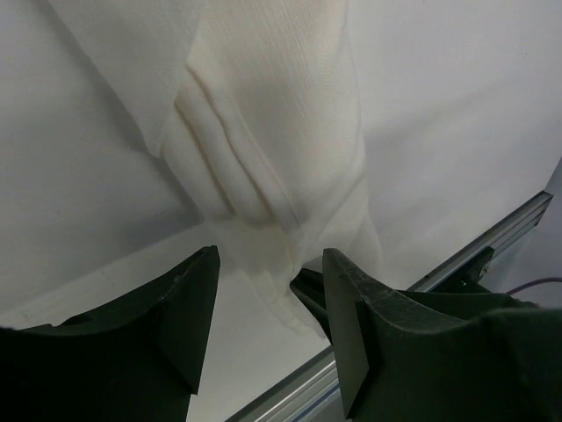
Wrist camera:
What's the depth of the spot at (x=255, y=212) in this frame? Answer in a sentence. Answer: The camera is separated from the spot at (x=255, y=212) by 16.0 cm.
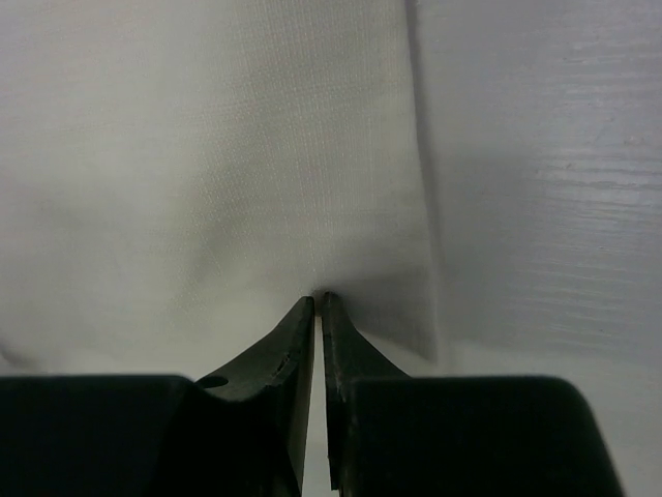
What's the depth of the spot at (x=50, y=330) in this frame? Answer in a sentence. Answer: The camera is separated from the spot at (x=50, y=330) by 23.3 cm.
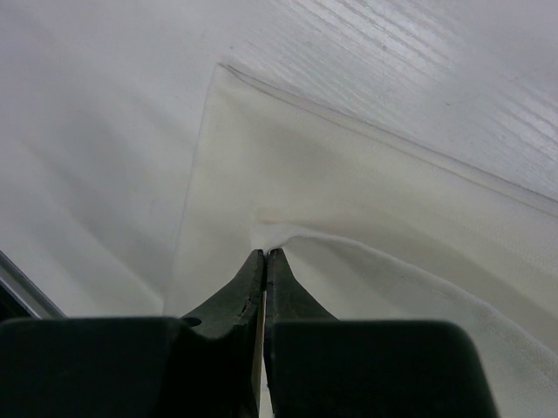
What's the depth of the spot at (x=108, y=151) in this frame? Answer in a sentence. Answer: The camera is separated from the spot at (x=108, y=151) by 24.1 cm.
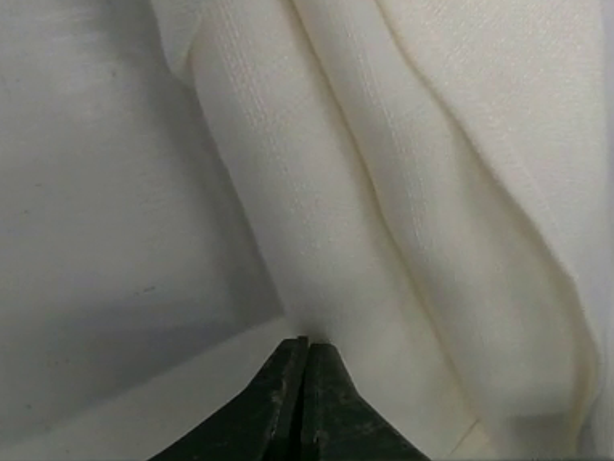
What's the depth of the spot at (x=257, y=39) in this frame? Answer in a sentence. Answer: The camera is separated from the spot at (x=257, y=39) by 11.6 cm.
